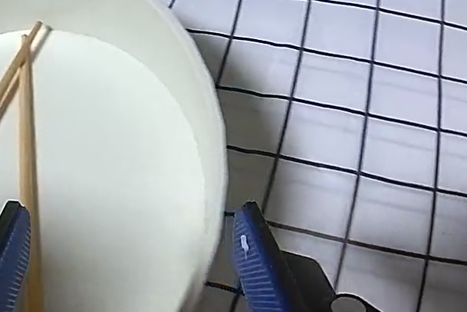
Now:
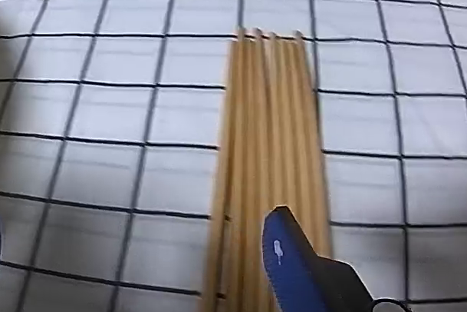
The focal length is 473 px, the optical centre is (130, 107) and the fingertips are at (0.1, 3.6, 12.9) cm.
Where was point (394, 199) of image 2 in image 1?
out of view
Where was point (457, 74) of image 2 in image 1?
out of view
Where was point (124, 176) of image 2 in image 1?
[409, 285]
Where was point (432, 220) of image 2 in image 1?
out of view
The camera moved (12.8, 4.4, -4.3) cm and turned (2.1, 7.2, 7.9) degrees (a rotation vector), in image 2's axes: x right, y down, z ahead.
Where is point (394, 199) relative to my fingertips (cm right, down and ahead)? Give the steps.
Match in image 1: out of view, so can't triangulate
Depth ≈ 20.8 cm
Right of the camera ≈ 13.3 cm
Down from the camera ≈ 4.6 cm
From the fingertips = (right, down, depth) − fingertips = (13.3, 4.6, 20.8) − (0.1, 3.6, 12.9) = (13.2, 1.0, 7.9) cm
Between the fingers? no
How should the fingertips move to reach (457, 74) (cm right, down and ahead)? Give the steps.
Match in image 1: out of view, so can't triangulate
Depth ≈ 23.4 cm
Right of the camera ≈ 19.6 cm
Down from the camera ≈ -2.0 cm
From the fingertips = (right, down, depth) − fingertips = (19.6, -2.0, 23.4) − (0.1, 3.6, 12.9) = (19.5, -5.6, 10.5) cm
Between the fingers? no
